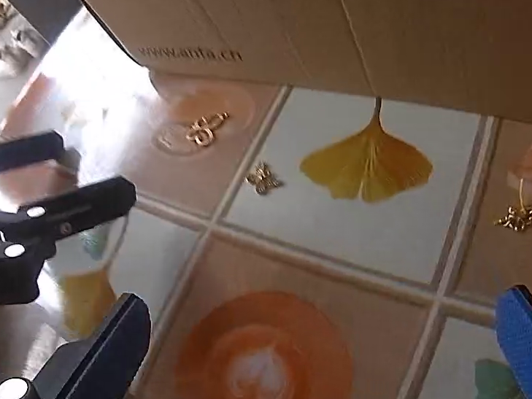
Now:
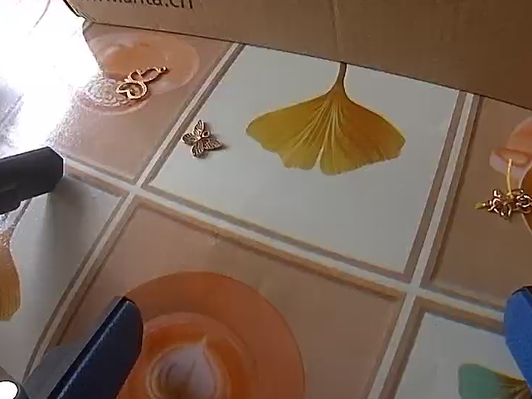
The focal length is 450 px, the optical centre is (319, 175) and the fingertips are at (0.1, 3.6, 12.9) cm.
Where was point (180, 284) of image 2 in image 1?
[252, 302]
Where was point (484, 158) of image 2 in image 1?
[502, 177]
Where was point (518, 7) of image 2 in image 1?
[514, 45]
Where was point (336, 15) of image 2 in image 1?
[363, 60]
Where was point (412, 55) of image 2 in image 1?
[435, 89]
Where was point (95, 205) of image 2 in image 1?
[179, 240]
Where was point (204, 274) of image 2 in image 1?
[270, 293]
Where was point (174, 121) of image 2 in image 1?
[239, 162]
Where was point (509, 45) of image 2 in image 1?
[514, 76]
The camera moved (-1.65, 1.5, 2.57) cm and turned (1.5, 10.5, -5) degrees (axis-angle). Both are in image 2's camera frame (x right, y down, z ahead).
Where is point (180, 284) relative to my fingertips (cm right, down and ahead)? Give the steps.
Same point in image 1: (252, 302)
Lens distortion: too large to triangulate
Depth ≈ 12.6 cm
Right of the camera ≈ -4.1 cm
Down from the camera ≈ 3.3 cm
Offset = (right, down, depth) − fingertips = (-4.1, 3.3, 12.6) − (0.1, 3.6, 12.9) = (-4.2, -0.3, -0.3) cm
Between the fingers? maybe
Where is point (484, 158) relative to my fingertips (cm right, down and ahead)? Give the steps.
Same point in image 1: (502, 177)
Lens distortion: large, but it mostly cancels out here
Corrected for the turn = (502, 177) rotated by (-1.5, -10.5, 5) degrees = (411, 200)
Disparity in x = 411 − 484 = -73 px
Pixels from centre = 411 − 319 = 92 px
Depth = (focal length × move right − pixels from centre × move ahead) ÷ disparity = (450 × (-1.65) − 92 × 2.57) ÷ (-73) = (-742.5 − 236.44) ÷ (-73) = -978.94 ÷ (-73) = 13.4 cm
Right of the camera ≈ 5.2 cm
Down from the camera ≈ -0.5 cm
Offset = (right, down, depth) − fingertips = (5.2, -0.5, 13.4) − (0.1, 3.6, 12.9) = (5.1, -4.1, 0.5) cm
Between the fingers? no
